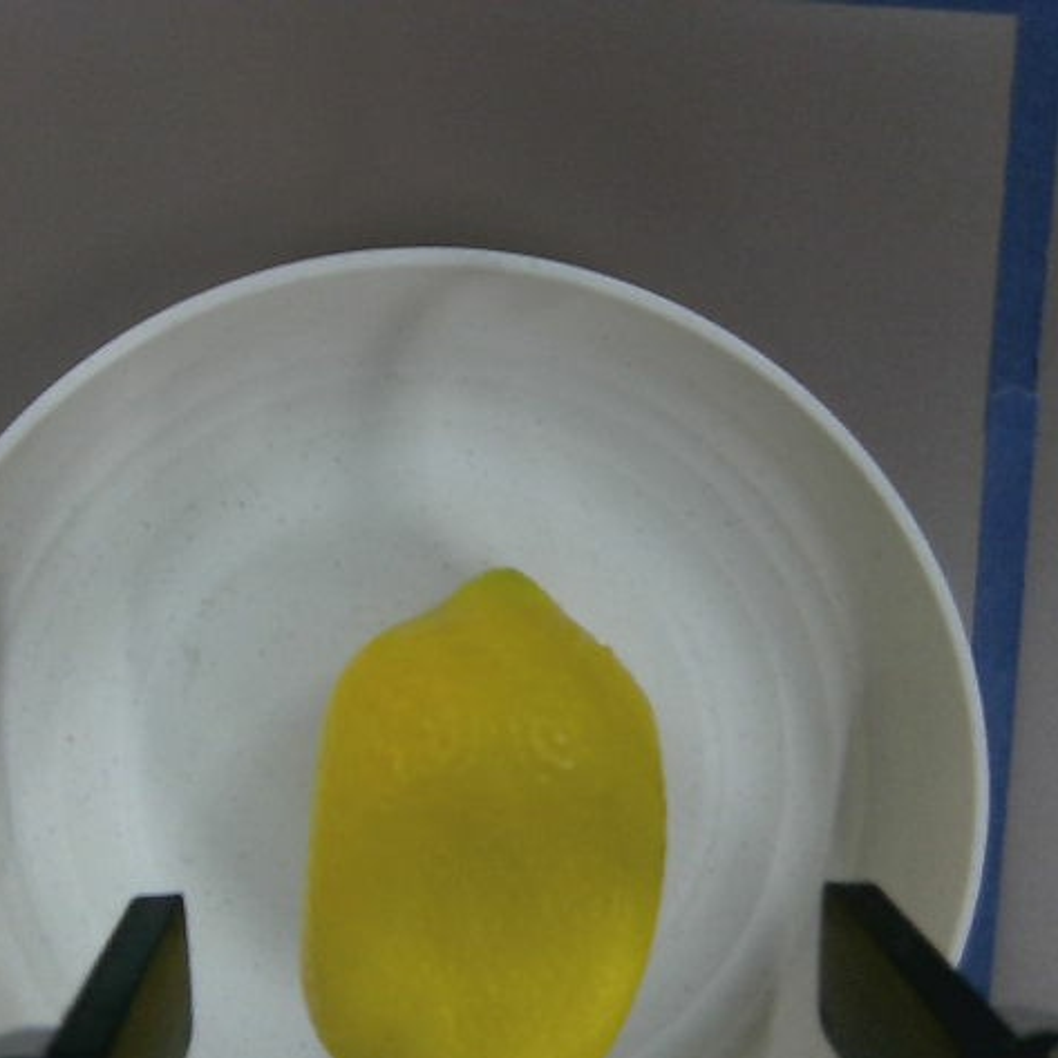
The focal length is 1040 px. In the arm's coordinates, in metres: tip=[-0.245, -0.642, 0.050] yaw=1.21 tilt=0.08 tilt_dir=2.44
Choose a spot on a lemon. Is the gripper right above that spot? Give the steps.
Lemon: at (488, 826)
Spot straight below the gripper: (497, 911)
Gap right in the picture ≈ -0.002 m
Gap up in the picture ≈ 0.019 m
Picture right, in the arm's axes = (cos(yaw), sin(yaw)) = (cos(1.21), sin(1.21)) = (0.353, 0.936)
Picture up, in the arm's axes = (-sin(yaw), cos(yaw)) = (-0.936, 0.353)
Move = gap right × picture right + gap up × picture up = -0.002 × (0.353, 0.936) + 0.019 × (-0.936, 0.353) = (-0.018, 0.005) m
New position = tip + move = (-0.245, -0.642) + (-0.018, 0.005) = (-0.263, -0.637) m
Distance to move = √((-0.018)² + 0.005²) = 0.019 m
Lined up (within 0.02 m)? 0.019 < 0.02, so yes
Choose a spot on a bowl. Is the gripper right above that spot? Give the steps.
Bowl: at (285, 464)
Spot straight below the gripper: (497, 911)
Gap right in the picture ≈ -0.034 m
Gap up in the picture ≈ 0.071 m
Picture right, in the arm's axes = (cos(yaw), sin(yaw)) = (cos(1.21), sin(1.21)) = (0.353, 0.936)
Picture up, in the arm's axes = (-sin(yaw), cos(yaw)) = (-0.936, 0.353)
Move = gap right × picture right + gap up × picture up = -0.034 × (0.353, 0.936) + 0.071 × (-0.936, 0.353) = (-0.078, -0.007) m
New position = tip + move = (-0.245, -0.642) + (-0.078, -0.007) = (-0.323, -0.649) m
Distance to move = √((-0.078)² + (-0.007)²) = 0.078 m
Lined up (within 0.02 m)? 0.078 ≥ 0.02, so no
